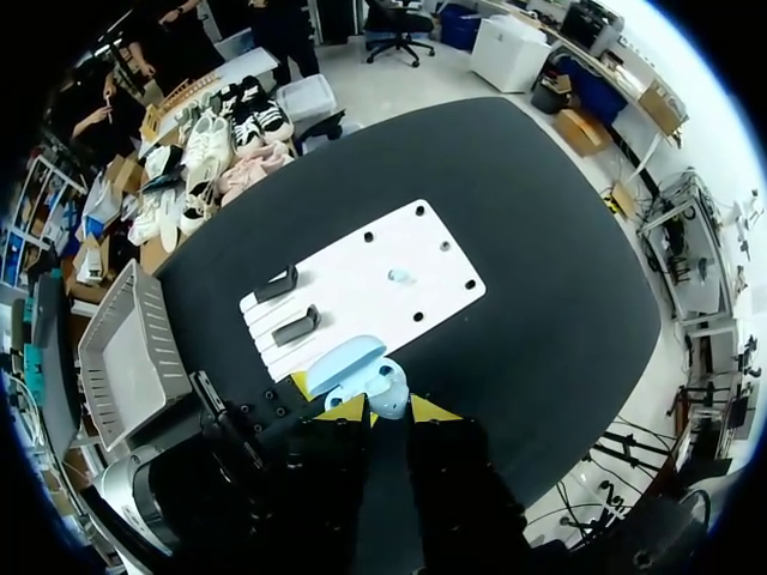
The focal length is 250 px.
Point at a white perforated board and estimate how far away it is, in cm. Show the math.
Position in the image: (344, 280)
Edge pixels: (330, 246), (390, 351)
Size in the image = sqrt((390 - 330)^2 + (351 - 246)^2) = 121 px
True size ≈ 15.6 cm
Depth = focal length * true size / size in the image = 250 * 15.6 / 121 = 32.2 cm
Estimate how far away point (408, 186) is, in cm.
35.1
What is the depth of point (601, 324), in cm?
32.0
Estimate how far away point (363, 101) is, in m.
1.355
